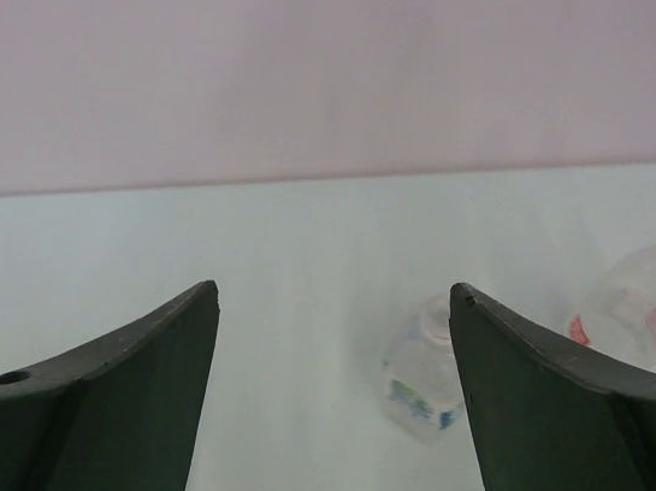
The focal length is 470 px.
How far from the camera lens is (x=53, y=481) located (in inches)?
2.62

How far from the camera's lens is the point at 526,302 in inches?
18.64

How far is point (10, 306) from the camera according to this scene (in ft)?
1.764

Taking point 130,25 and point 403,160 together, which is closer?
point 130,25

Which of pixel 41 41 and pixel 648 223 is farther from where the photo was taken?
pixel 648 223

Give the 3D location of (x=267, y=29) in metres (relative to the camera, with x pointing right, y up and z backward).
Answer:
(-0.057, 0.203, -0.439)

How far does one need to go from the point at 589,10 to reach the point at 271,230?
0.390 metres

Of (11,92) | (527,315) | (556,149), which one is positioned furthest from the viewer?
(556,149)

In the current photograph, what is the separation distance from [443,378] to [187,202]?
0.420m

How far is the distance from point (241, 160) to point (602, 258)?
425 millimetres

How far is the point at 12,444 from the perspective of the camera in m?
0.057

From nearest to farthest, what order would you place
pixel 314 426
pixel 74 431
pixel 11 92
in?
pixel 74 431 → pixel 314 426 → pixel 11 92

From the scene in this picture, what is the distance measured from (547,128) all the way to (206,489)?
0.512 m

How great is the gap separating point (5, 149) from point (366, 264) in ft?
1.495

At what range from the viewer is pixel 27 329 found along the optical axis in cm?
51.9

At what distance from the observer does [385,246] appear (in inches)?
20.89

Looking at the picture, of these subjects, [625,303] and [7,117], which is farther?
[7,117]

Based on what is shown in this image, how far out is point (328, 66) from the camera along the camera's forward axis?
1.545 feet

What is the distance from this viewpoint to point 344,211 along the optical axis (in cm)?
56.5

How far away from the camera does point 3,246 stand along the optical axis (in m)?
0.590

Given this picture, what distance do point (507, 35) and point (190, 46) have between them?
0.999 ft

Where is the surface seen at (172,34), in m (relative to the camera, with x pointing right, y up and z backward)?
(-0.147, 0.201, -0.444)

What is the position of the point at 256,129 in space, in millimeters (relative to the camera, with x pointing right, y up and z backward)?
(-81, 133, -539)
